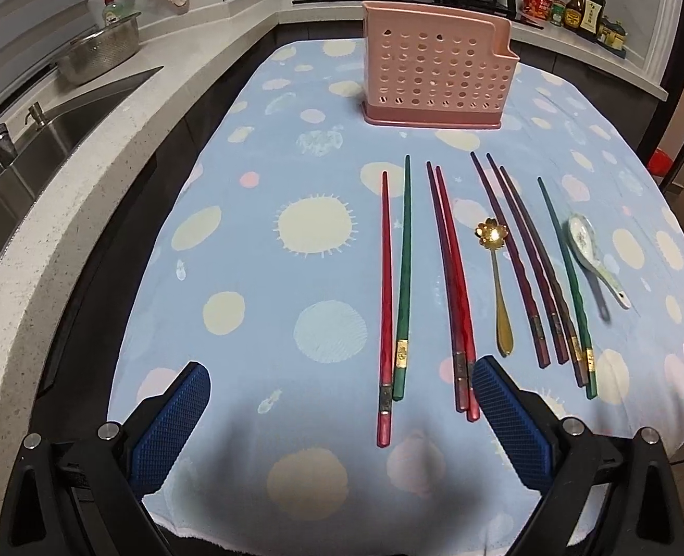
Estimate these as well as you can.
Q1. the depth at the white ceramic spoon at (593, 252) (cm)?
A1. About 23.6 cm.

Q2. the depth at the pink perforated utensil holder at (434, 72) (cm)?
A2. About 29.0 cm.

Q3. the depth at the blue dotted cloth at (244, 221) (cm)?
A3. About 26.8 cm.

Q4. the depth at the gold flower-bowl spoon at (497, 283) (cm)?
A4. About 23.1 cm.

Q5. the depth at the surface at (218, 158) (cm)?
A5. About 31.8 cm.

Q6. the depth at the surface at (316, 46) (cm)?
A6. About 49.8 cm.

